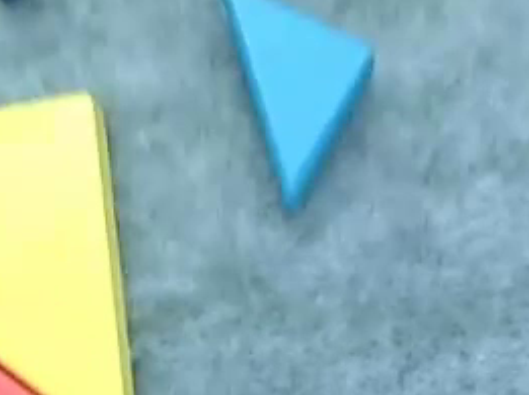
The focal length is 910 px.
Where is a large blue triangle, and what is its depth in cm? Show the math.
Pixel: (307, 69)
Edges: (251, 96), (371, 60)
Size in the image = √((371 − 251)² + (96 − 60)²) = 125 px
Physical size ≈ 2.4 cm
Depth = focal length × physical size / size in the image = 910 × 2.4 / 125 = 17.5 cm
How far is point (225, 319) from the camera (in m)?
0.170
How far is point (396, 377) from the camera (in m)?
0.167
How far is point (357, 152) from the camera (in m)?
0.178
